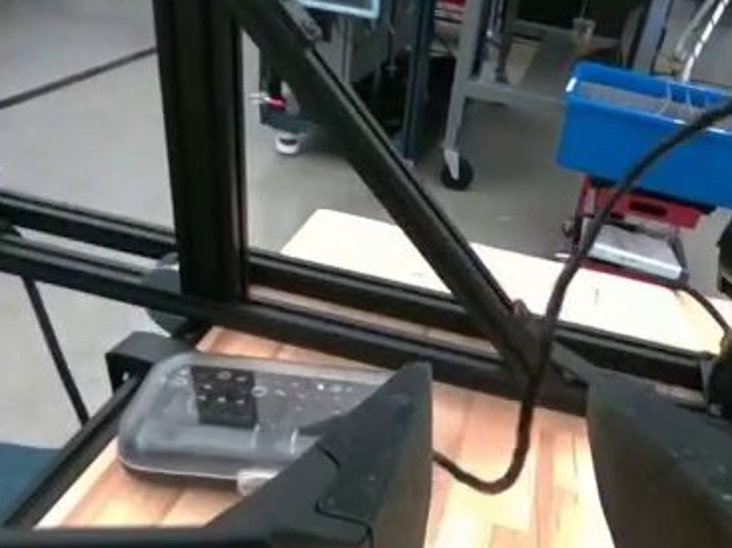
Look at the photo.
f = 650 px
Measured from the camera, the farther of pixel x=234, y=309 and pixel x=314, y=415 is pixel x=234, y=309.
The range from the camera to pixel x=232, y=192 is 403 mm.
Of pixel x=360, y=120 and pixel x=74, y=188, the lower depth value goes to pixel x=360, y=120.
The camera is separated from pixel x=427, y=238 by 367 mm.
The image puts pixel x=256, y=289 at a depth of 472 mm.
